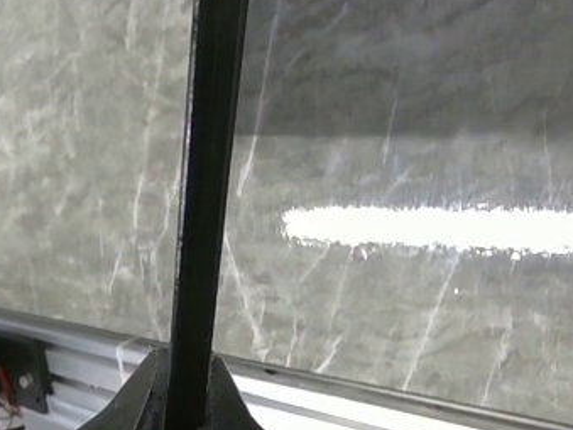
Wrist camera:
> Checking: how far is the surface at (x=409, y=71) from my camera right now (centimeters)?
31.6 cm
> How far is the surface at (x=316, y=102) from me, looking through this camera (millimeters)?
347 mm
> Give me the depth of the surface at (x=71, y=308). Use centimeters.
51.7 cm
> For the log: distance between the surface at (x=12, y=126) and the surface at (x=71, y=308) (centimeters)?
15.1 cm
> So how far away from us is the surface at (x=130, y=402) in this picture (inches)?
4.1 in
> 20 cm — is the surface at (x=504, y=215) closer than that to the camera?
nope
